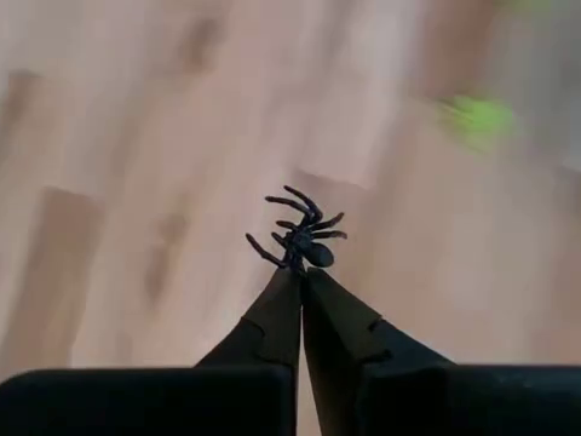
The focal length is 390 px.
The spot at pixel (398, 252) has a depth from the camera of 19.6 centimetres.
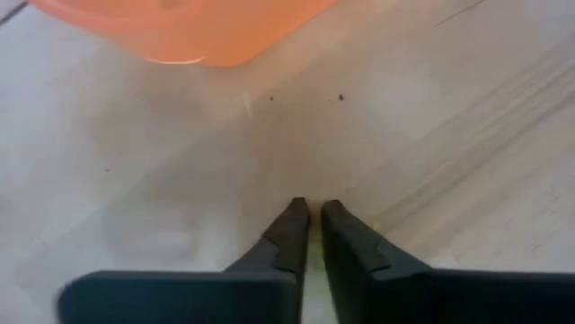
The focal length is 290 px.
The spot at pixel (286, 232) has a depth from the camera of 7.6 centimetres.
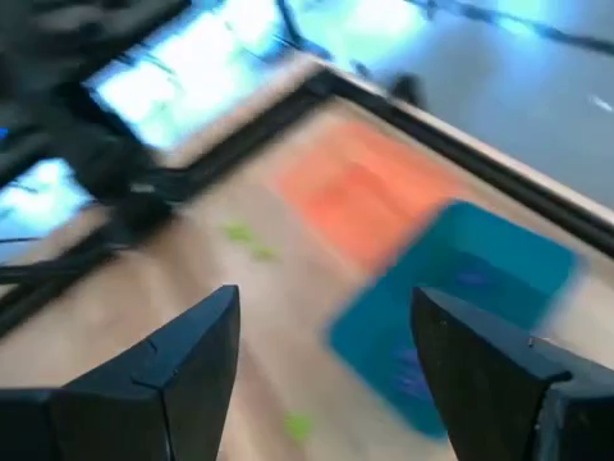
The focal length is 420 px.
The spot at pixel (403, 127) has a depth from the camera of 56.0 centimetres.
